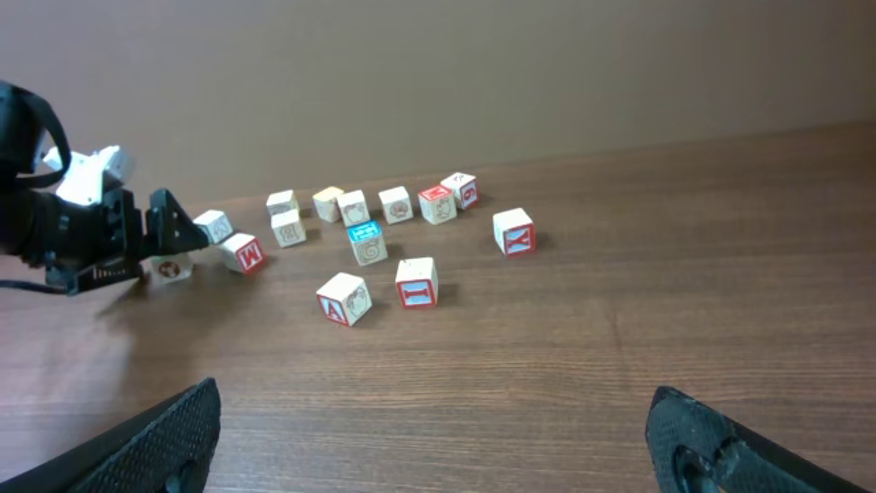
If things can only be pushed leftward in the camera's view, which of the blue-sided cube near x=366, y=234 or the pale cube near x=512, y=223 should be pushed to widen the gap between them?
A) the blue-sided cube B) the pale cube
A

If the gripper's shell got scuffed by the pale cube near x=512, y=223, which side, left or right in the camera's view, would the scuff least likely be on?
A) left B) right
A

In an image editor, if I drag the gripper horizontally until it overlaps the blue-sided cube near x=366, y=234, which direction, left or right, do I drag?
A) right B) left
B

